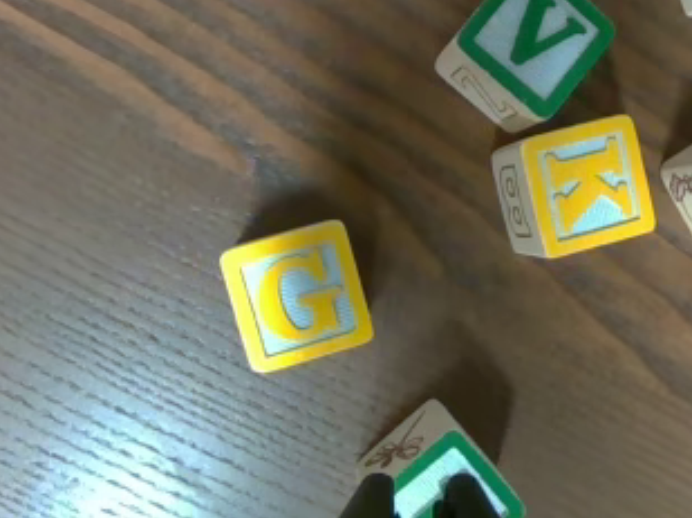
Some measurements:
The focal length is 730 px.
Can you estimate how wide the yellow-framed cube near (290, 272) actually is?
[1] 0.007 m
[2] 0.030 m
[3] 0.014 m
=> 2
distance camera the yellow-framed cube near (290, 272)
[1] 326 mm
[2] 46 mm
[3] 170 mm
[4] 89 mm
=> 3
